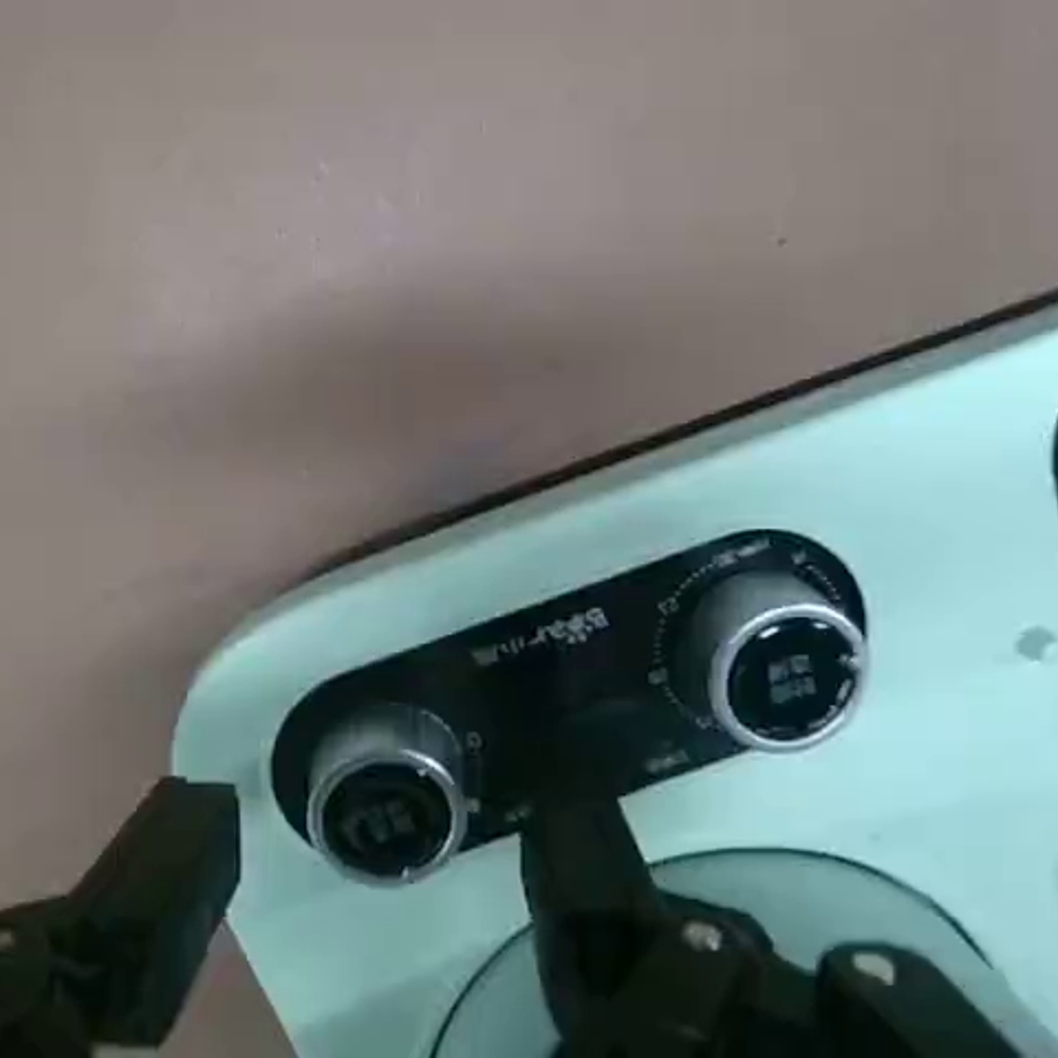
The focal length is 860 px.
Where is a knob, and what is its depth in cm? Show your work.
Location: (386, 810)
Endpoints: (386, 706), (386, 884)
Size in the image = 884 − 706 = 178 px
True size ≈ 3.6 cm
Depth = focal length × true size / size in the image = 860 × 3.6 / 178 = 17.4 cm
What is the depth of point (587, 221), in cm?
21.5
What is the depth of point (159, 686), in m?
0.241
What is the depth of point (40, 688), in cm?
24.0
